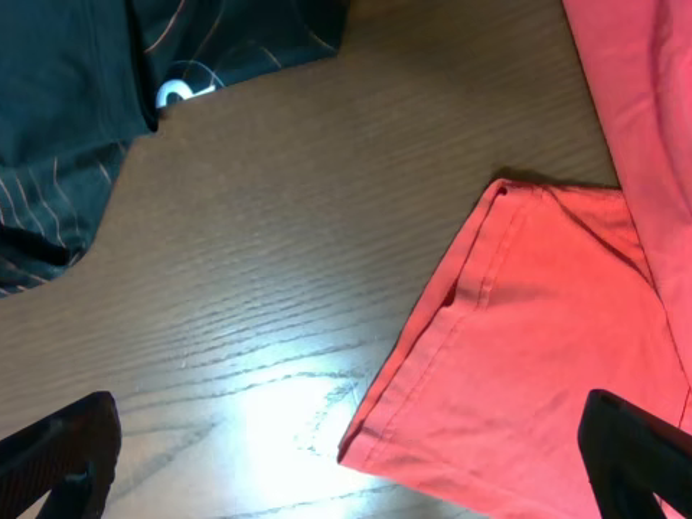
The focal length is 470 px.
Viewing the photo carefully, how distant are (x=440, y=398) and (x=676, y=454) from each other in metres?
0.195

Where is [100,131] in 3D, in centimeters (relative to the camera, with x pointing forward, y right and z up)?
(23.3, -12.3, 6.4)

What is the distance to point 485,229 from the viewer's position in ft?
0.794

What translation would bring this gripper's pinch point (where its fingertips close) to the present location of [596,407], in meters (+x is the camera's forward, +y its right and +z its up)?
(-0.004, 0.049, 0.006)

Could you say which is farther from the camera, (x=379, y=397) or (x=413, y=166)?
(x=379, y=397)

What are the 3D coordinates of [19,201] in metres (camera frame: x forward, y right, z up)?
(0.239, -0.168, 0.030)

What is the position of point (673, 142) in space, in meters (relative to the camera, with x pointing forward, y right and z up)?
(0.227, 0.161, 0.058)

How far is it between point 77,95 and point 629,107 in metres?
0.273

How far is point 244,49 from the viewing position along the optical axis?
0.226 m

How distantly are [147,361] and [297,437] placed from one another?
94 mm

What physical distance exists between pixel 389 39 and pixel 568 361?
194 mm

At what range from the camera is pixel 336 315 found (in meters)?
0.253

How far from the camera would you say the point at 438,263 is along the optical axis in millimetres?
248

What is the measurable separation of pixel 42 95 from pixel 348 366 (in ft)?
0.683

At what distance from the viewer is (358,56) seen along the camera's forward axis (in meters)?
0.229

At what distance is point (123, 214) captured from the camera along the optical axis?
0.242 meters

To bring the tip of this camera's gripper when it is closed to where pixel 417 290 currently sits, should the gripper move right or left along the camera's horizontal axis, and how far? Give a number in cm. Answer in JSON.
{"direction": "right", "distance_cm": 3.8}

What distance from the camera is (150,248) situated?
24.5 cm

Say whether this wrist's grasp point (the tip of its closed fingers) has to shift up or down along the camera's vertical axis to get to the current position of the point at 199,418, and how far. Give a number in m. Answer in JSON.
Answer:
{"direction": "down", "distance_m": 0.055}

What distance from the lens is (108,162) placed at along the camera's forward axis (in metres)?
0.236

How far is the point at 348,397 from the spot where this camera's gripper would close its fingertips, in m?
0.172

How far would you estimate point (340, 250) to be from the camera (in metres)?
0.246

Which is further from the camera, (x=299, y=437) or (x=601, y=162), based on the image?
(x=299, y=437)
